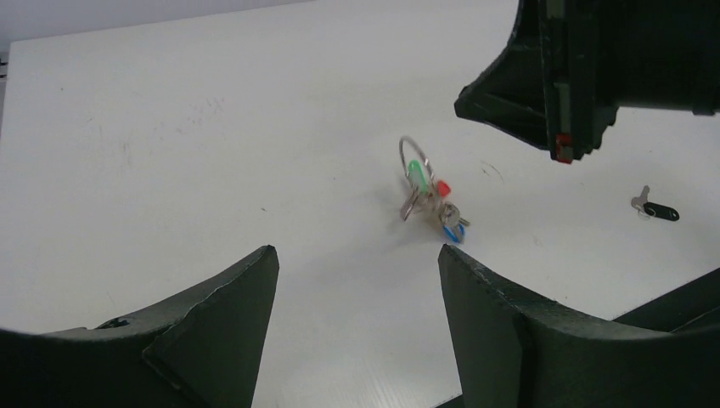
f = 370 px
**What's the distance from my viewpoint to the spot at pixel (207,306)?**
It's roughly 83 millimetres from the lens.

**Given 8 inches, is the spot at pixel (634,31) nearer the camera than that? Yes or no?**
Yes

